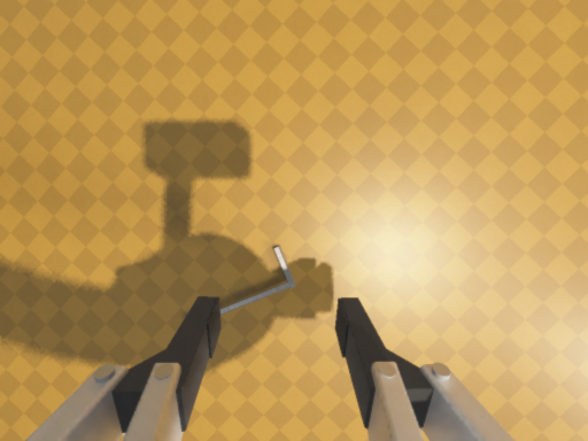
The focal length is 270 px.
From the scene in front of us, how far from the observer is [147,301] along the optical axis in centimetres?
16.2

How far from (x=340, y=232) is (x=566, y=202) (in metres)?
0.123

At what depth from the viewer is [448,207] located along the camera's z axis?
15.2 cm

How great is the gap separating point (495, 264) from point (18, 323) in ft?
0.927

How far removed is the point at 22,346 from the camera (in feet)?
0.549

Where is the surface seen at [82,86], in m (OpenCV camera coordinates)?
(-0.123, -0.077, 0.158)

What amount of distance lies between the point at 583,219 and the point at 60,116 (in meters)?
0.300

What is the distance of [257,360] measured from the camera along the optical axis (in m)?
0.161

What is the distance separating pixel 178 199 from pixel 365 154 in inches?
4.33

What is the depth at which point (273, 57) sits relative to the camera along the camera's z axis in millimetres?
153

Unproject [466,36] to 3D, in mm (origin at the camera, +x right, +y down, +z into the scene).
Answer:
(93, -99, 147)

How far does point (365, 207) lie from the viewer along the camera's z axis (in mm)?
154

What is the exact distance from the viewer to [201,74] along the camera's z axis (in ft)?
0.508

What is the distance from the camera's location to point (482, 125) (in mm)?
149
